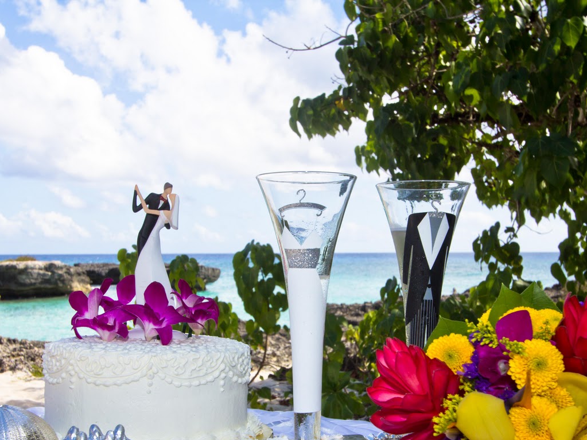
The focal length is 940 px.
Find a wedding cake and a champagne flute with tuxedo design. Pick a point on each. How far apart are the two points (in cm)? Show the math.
Wedding cake: at (149, 357), depth: about 81.0 cm
Champagne flute with tuxedo design: at (422, 246), depth: about 73.4 cm
Gap across the image: about 24.1 cm
Depth gap = 81.0 - 73.4 = 7.6 cm
Total distance = sqrt(gap across the image^2 + depth gap^2) = sqrt(24.1^2 + 7.6^2) = 25.3 cm
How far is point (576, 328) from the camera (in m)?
0.57
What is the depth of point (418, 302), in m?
0.74
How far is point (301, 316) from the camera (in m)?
0.65
